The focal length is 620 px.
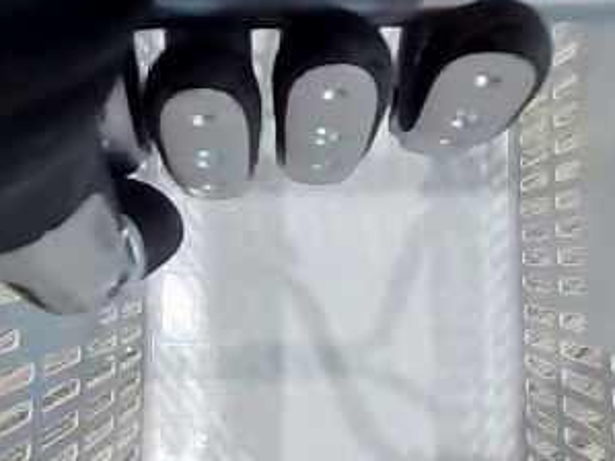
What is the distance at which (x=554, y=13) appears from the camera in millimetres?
95

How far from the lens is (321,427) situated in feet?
1.10

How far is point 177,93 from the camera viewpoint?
0.278 ft

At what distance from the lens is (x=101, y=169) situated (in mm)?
79

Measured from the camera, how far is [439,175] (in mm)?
345

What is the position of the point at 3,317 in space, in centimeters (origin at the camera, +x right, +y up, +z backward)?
(-9.0, -2.6, -17.5)

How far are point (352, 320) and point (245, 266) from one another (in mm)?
64

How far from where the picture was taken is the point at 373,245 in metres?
0.34

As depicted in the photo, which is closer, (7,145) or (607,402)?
(7,145)

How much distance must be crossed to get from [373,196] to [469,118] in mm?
246

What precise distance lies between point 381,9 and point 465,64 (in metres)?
0.01

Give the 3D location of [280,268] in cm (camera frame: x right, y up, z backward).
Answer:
(-1.5, -2.0, -33.6)

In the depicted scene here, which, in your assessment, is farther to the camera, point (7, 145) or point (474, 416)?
point (474, 416)

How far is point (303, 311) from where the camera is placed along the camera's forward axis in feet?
1.10

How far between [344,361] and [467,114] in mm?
257

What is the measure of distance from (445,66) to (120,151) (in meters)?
0.05

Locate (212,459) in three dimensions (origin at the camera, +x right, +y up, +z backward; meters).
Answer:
(-0.050, -0.120, -0.327)

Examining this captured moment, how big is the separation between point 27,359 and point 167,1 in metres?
0.15

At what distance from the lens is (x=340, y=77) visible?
84mm

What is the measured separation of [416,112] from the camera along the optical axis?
0.10 metres
